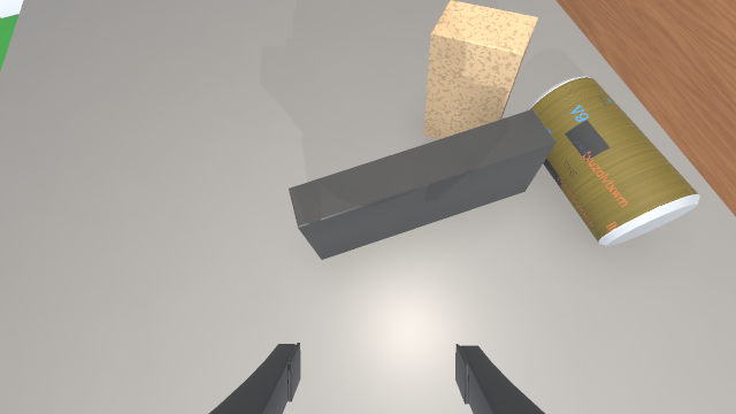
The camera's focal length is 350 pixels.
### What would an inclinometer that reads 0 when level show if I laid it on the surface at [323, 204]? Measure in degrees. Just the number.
0

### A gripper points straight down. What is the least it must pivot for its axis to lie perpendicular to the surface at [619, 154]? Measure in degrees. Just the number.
17

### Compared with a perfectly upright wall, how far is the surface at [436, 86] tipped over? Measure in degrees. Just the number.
0

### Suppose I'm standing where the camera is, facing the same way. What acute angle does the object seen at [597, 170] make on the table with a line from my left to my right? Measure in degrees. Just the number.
71

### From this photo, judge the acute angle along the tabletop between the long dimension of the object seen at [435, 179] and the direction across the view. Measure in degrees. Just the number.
18

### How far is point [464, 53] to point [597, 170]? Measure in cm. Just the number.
12

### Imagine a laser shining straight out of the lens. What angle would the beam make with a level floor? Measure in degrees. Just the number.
63

